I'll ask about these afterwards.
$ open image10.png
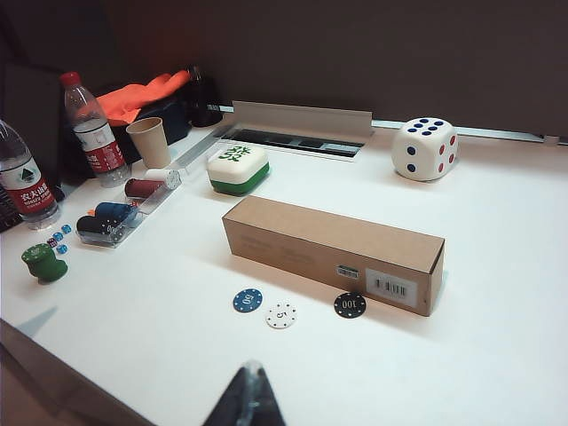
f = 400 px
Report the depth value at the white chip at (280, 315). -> 0.495 metres
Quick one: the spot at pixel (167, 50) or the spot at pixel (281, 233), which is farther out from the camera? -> the spot at pixel (167, 50)
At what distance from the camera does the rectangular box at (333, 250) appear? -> 0.485 metres
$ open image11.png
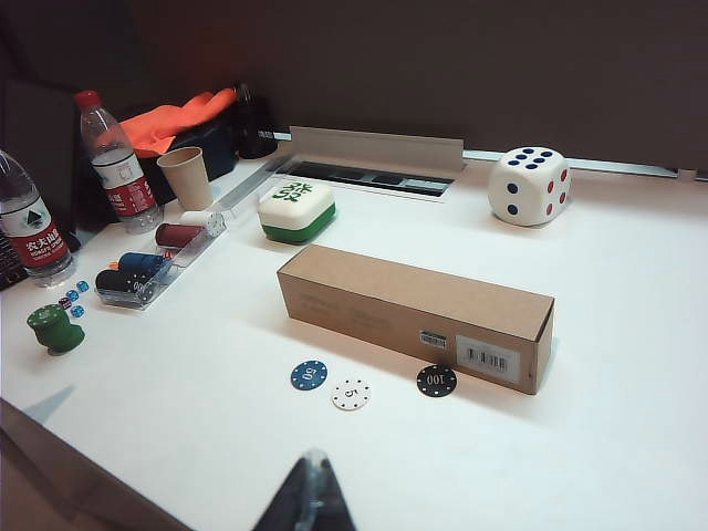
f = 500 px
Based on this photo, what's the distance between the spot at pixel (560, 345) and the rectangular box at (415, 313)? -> 0.152 metres
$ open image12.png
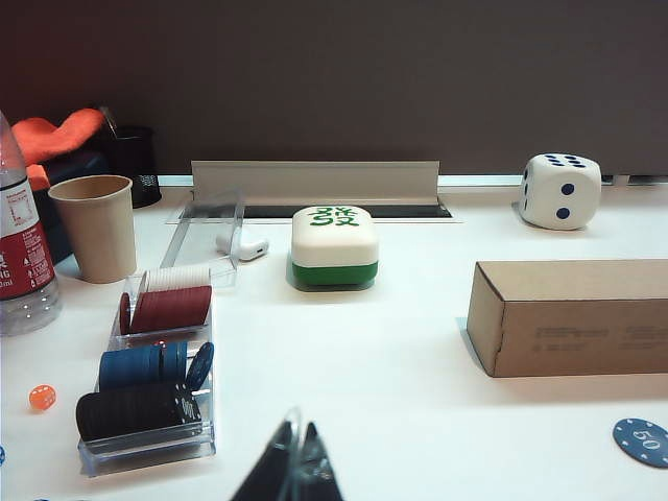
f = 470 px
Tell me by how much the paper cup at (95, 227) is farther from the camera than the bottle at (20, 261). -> 0.070 metres
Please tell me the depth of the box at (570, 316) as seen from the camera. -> 0.341 metres
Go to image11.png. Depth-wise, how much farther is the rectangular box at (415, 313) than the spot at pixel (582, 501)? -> 0.106 metres
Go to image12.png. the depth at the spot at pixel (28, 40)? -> 0.631 metres
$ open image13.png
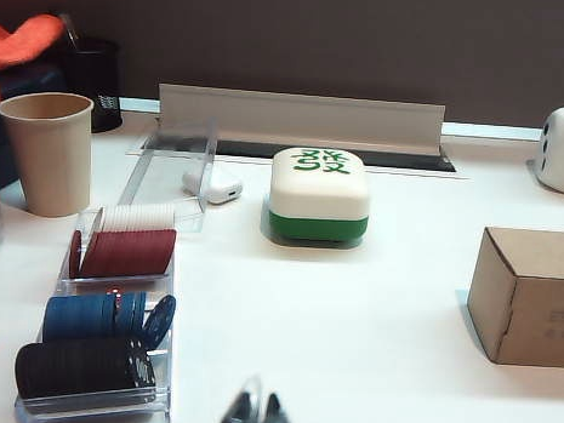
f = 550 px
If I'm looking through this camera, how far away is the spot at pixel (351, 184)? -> 0.452 metres
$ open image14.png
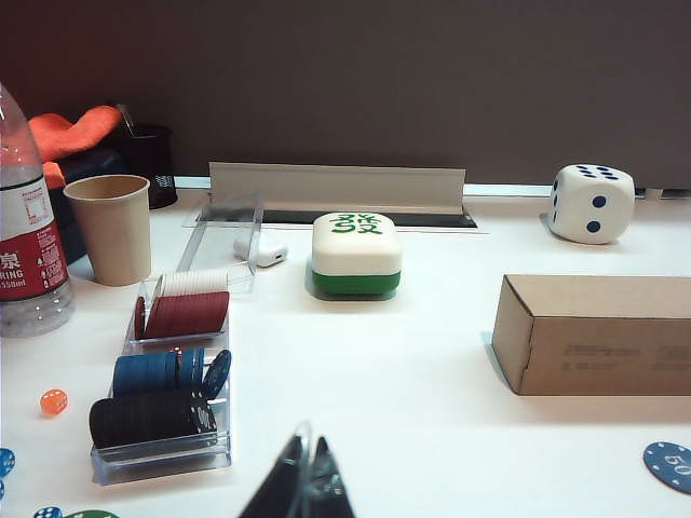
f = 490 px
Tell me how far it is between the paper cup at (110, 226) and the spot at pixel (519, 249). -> 0.445 metres
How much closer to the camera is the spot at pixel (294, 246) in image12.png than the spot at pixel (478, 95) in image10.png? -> 0.269 metres
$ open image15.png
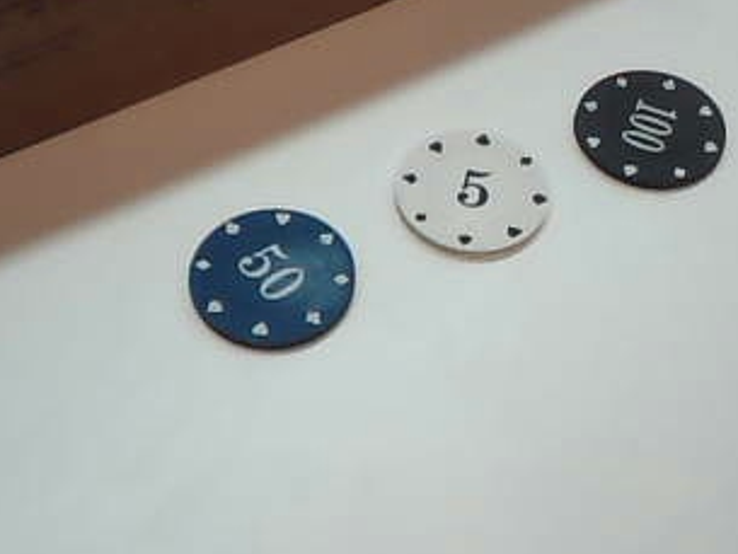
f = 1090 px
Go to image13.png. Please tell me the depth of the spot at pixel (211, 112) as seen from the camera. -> 0.709 metres
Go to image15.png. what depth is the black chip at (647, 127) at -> 0.284 metres
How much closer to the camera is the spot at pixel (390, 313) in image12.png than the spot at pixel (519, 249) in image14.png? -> 0.155 metres
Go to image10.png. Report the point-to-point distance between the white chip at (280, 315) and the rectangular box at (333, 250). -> 0.103 metres
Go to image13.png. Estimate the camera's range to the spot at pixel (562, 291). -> 0.329 metres
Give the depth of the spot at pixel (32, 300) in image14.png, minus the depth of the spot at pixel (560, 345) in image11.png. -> -0.116 metres
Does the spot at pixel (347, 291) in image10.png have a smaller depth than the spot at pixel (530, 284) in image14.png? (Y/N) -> N
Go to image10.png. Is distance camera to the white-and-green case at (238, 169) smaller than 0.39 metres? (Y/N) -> N
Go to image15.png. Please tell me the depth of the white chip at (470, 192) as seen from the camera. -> 0.270 metres
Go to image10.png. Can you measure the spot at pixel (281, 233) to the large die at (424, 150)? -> 0.286 metres
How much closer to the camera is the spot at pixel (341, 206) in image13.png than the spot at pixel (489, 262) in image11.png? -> 0.181 metres
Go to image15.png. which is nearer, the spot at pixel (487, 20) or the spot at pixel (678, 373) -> the spot at pixel (678, 373)
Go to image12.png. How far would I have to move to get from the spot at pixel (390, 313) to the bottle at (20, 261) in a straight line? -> 0.309 metres
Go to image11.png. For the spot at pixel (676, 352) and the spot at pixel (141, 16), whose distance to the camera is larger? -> the spot at pixel (141, 16)
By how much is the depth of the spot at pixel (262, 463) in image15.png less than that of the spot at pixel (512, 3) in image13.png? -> 0.430 metres
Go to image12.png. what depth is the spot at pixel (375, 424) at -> 0.317 metres
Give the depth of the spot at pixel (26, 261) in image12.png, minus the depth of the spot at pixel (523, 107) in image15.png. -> 0.092 metres
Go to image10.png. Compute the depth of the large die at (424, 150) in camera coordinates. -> 0.643 metres
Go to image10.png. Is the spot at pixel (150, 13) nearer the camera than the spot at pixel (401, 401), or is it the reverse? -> the spot at pixel (401, 401)
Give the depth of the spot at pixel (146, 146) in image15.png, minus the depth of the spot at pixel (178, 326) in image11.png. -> -0.345 metres
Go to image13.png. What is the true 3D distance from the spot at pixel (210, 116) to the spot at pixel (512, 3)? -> 0.402 metres
